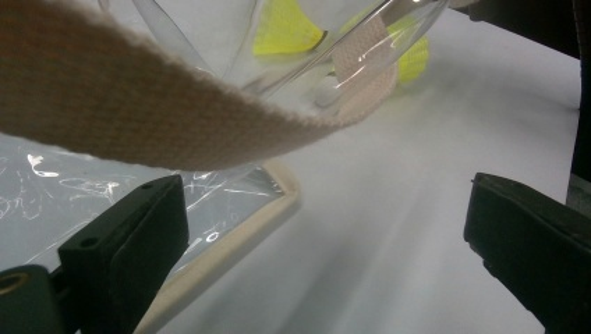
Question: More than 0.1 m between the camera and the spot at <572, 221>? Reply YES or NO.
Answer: NO

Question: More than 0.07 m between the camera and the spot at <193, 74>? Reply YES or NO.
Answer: NO

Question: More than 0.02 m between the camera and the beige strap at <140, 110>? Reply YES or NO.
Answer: YES

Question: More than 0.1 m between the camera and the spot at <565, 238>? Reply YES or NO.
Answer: NO

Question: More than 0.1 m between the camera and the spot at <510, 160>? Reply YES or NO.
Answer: YES

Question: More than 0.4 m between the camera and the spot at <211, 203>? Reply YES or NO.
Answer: NO

